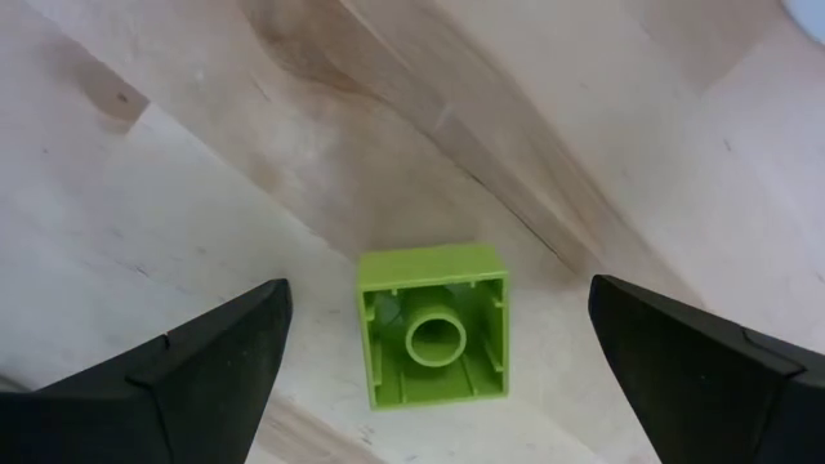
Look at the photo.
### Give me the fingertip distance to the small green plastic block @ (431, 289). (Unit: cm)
1.4 centimeters

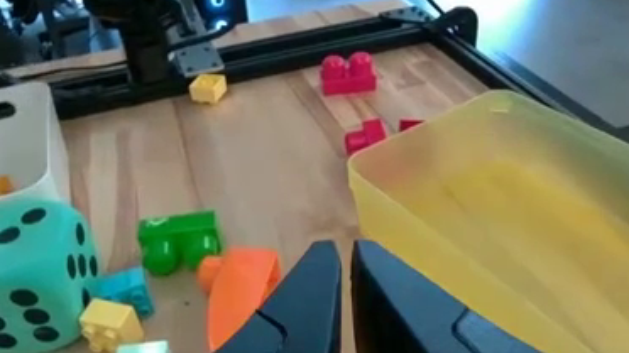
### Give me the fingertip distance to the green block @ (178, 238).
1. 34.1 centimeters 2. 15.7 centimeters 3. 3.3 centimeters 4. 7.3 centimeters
1

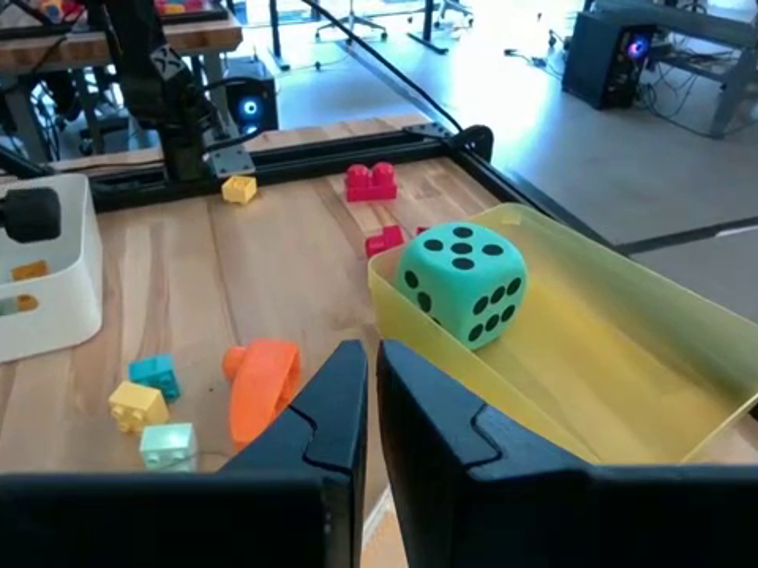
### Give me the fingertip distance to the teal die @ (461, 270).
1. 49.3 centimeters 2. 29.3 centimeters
2

